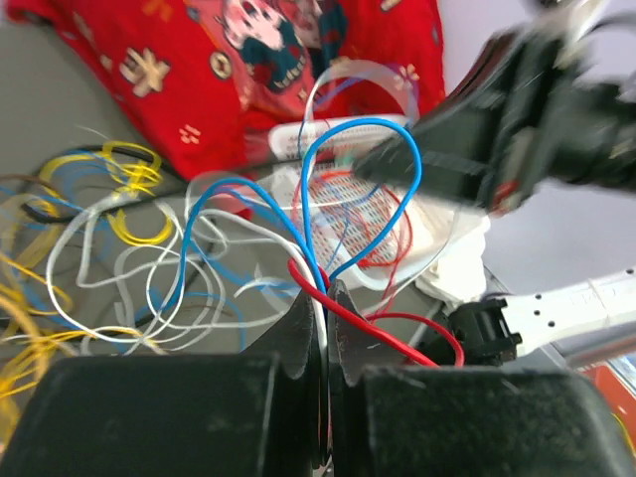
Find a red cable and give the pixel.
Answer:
(379, 335)

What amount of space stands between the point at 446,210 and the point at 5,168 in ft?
2.125

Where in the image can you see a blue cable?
[347, 125]

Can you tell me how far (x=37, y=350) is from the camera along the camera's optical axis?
341 mm

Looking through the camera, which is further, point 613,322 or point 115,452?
point 613,322

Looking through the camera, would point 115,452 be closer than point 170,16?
Yes

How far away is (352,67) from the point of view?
0.673m

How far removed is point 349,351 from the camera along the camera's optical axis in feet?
0.265

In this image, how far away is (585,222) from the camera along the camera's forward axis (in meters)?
0.644

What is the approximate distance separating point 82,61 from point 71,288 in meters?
0.361

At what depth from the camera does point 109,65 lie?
514 millimetres

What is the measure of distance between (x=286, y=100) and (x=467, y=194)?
0.472 meters

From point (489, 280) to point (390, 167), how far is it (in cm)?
62.8

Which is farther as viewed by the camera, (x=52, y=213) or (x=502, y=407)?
(x=52, y=213)

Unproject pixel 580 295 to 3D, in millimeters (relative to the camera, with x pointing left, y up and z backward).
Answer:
(-303, -66, -452)

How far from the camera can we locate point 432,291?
25.52 inches

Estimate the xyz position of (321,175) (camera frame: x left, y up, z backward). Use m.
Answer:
(0.003, 0.110, -0.671)

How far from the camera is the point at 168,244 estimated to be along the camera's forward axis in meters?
0.470

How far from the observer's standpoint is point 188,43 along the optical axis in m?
0.497
